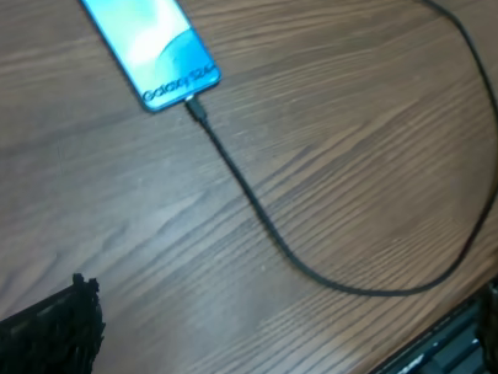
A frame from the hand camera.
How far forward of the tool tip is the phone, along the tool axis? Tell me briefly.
0.30 m.

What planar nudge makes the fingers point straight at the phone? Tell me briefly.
Move the gripper 0.13 m left and 0.02 m up.

